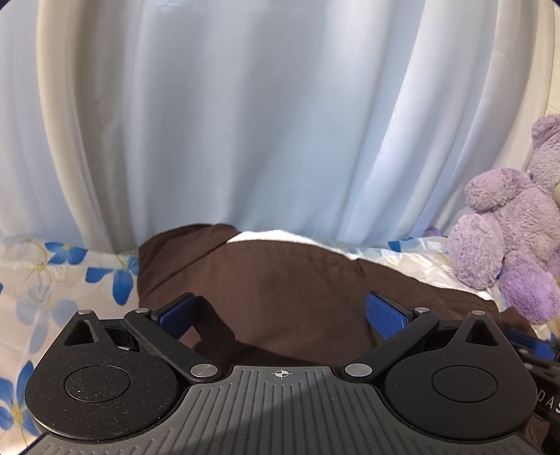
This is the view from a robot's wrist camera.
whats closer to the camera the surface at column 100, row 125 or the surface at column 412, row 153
The surface at column 100, row 125.
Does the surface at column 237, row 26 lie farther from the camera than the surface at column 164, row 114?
No.
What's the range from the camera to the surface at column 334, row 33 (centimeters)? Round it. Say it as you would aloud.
Twenty-five centimetres.
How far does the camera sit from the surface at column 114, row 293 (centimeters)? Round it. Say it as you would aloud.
Twenty-four centimetres.
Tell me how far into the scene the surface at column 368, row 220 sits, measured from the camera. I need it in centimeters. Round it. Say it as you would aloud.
Forty-four centimetres.
